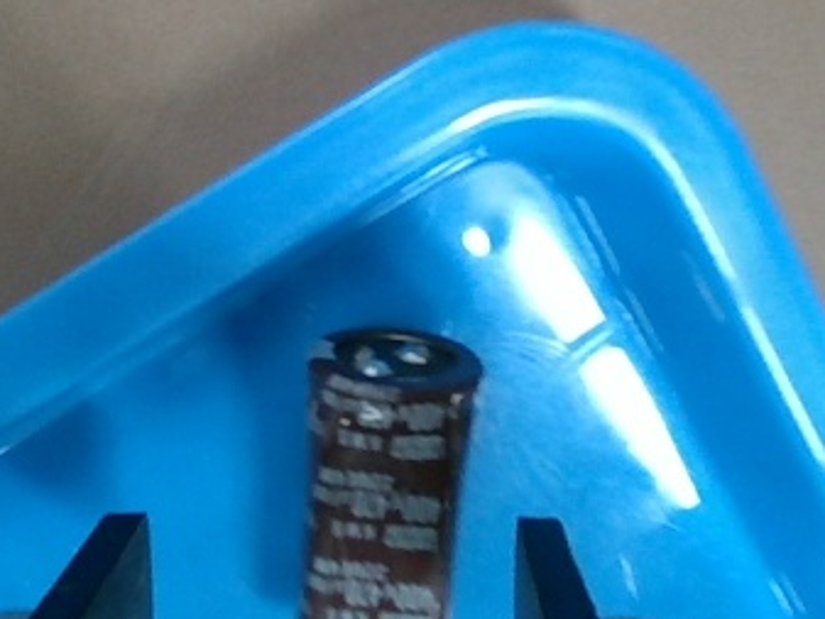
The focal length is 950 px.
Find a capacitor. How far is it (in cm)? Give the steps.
Pixel: (390, 390)
Opposite edges: (310, 516), (454, 531)
Apparent size = sqrt((454 - 310)**2 + (531 - 516)**2) = 145 px
Physical size ~ 2.4 cm
Depth = focal length * physical size / apparent size = 950 * 2.4 / 145 = 15.7 cm
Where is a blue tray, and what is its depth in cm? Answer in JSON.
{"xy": [542, 199], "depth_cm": 16.8}
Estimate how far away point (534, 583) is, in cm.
13.7
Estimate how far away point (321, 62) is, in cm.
16.3
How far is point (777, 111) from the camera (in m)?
0.18
